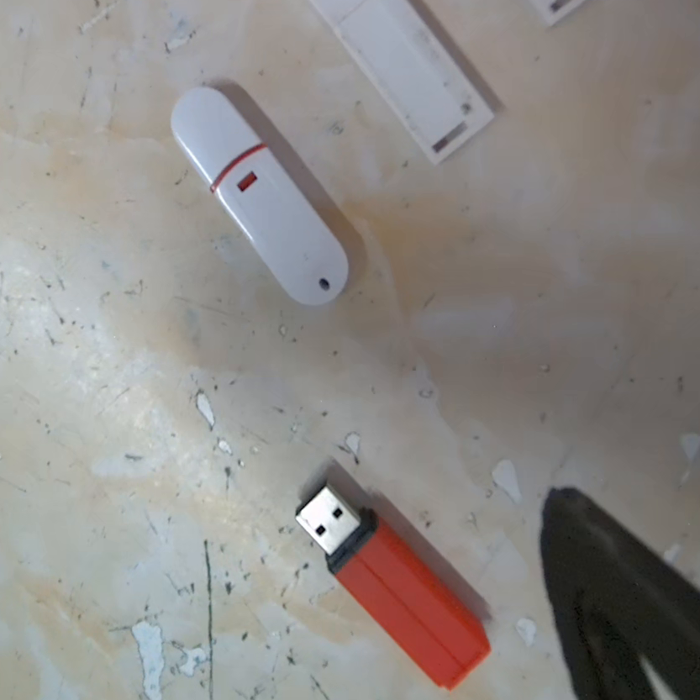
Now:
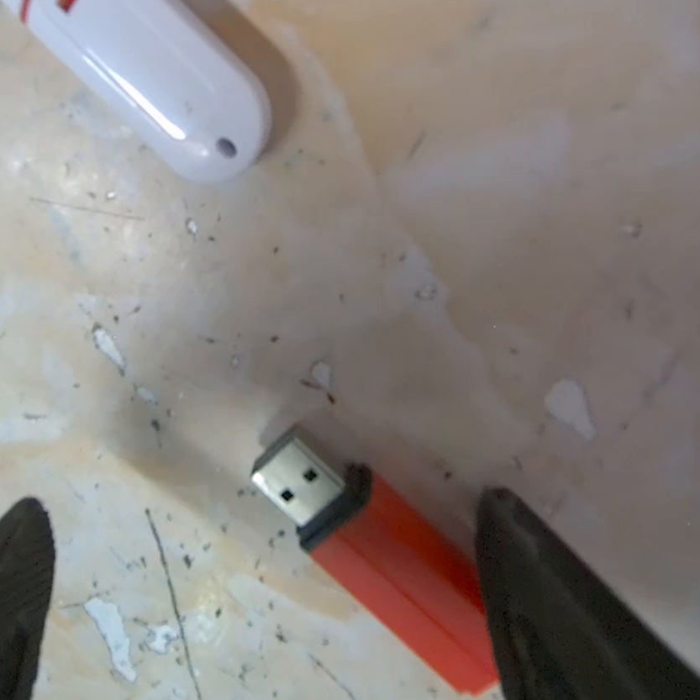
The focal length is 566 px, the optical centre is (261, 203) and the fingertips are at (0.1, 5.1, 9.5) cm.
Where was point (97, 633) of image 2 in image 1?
[137, 656]
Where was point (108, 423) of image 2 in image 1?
[191, 467]
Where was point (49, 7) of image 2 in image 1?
[231, 186]
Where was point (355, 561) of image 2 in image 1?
[365, 580]
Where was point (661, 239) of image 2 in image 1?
[561, 375]
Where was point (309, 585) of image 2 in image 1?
[319, 612]
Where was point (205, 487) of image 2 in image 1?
[254, 524]
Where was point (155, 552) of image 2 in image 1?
[203, 579]
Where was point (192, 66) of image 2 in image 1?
[312, 234]
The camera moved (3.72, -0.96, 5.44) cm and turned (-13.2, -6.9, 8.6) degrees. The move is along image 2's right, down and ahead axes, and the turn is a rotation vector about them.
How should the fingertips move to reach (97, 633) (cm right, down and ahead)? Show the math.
Same point in image 1: (137, 656)
Lens distortion: small
Corrected for the turn = (137, 656) rotated by (13.2, 6.9, -8.6) degrees = (269, 476)
Disparity in x = 269 - 97 = 172 px
Pixels from centre = 269 - 261 = 8 px
Depth = (focal length * move right - pixels from centre * move ahead) / disparity = (566 * 3.72 - 8 * 5.44) / 172 = (2105.52 - 43.52) / 172 = 2062 / 172 = 12.0 cm
Right of the camera: about -3.5 cm
Down from the camera: about 8.5 cm
From the fingertips = (right, down, depth) - fingertips = (-3.5, 8.5, 12.0) - (0.1, 5.1, 9.5) = (-3.6, 3.4, 2.5) cm
Is that point where the fingertips would close? no
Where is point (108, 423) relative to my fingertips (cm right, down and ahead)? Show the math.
Same point in image 1: (191, 467)
Lens distortion: small
Corrected for the turn = (191, 467) rotated by (13.2, 6.9, -8.6) degrees = (290, 323)
Disparity in x = 290 - 108 = 182 px
Pixels from centre = 290 - 261 = 29 px
Depth = (focal length * move right - pixels from centre * move ahead) / disparity = (566 * 3.72 - 29 * 5.44) / 182 = (2105.52 - 157.76) / 182 = 1947.76 / 182 = 10.7 cm
Right of the camera: about -2.9 cm
Down from the camera: about 3.9 cm
From the fingertips = (right, down, depth) - fingertips = (-2.9, 3.9, 10.7) - (0.1, 5.1, 9.5) = (-3.0, -1.2, 1.2) cm
Is that point where the fingertips would close? no
